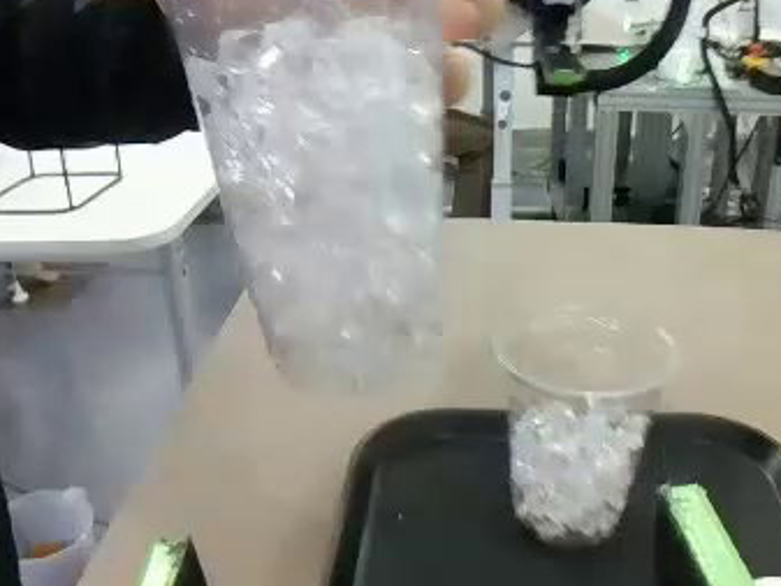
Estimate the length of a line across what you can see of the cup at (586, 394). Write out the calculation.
Real size ≈ 12.2 cm
Endpoints: (586, 313), (586, 545)
Size in the image = 545 − 313 = 232 px
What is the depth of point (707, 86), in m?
2.232
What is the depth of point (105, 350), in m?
2.514
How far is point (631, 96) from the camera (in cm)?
226.4
